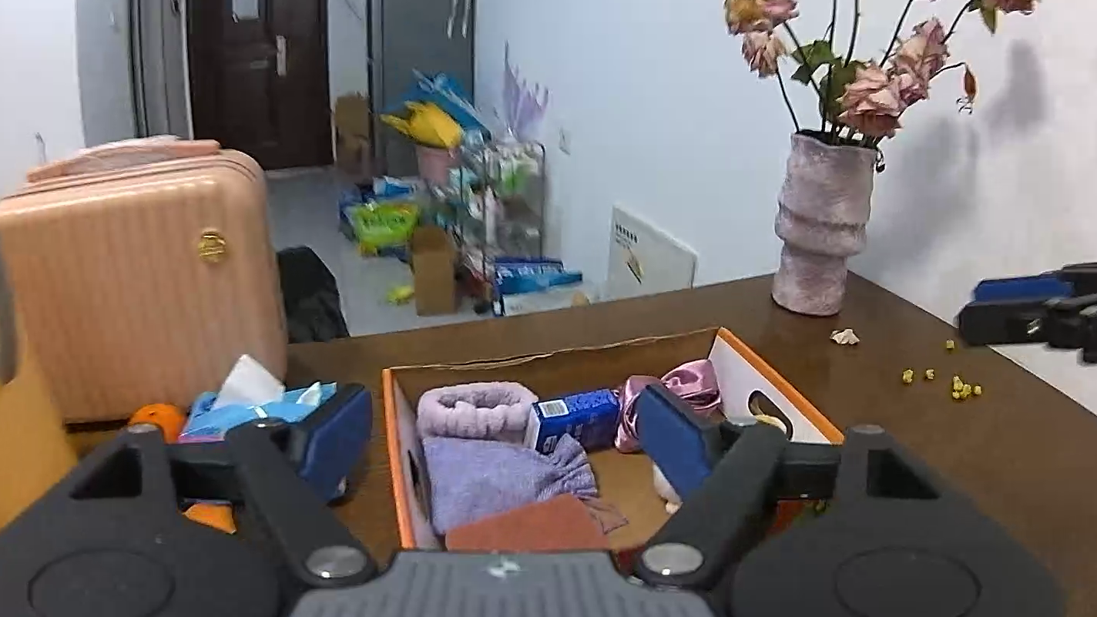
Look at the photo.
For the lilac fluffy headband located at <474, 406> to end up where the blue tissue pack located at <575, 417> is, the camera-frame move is 82 mm to the right, 3 mm down and 27 mm back.
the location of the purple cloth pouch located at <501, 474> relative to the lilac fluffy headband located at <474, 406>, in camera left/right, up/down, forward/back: 24 mm to the right, 33 mm down and 72 mm back
